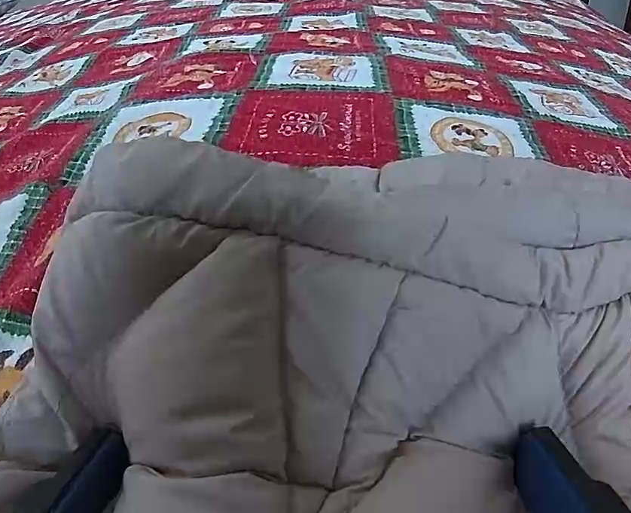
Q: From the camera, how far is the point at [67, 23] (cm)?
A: 64.1 centimetres.
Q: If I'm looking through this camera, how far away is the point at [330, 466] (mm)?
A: Roughly 92 millimetres from the viewpoint.
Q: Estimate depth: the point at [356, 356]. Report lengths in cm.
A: The camera is 9.8 centimetres from the point at [356, 356].
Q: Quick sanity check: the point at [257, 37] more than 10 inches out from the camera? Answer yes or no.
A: Yes.
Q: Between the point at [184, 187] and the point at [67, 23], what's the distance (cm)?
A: 77.3 centimetres or so.
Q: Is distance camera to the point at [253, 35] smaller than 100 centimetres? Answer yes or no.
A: Yes.
